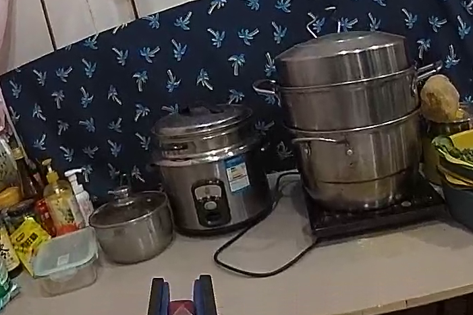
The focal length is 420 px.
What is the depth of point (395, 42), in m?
0.652
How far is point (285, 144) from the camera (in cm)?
112.2
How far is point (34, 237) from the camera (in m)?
1.021
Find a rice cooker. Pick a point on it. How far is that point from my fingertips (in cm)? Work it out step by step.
Where the fingertips would meet: at (186, 304), depth ≈ 12.9 cm
Rice cooker: at (208, 160), depth ≈ 86.6 cm
Forward = object depth - fingertip depth = 86.6 - 12.9 = 73.7 cm
Right of the fingertips ≈ 5.0 cm
Down from the fingertips ≈ -9.6 cm
Distance = √(forward² + right² + down²) = √(73.7² + 5.0² + (-9.6)²) = 74.5 cm
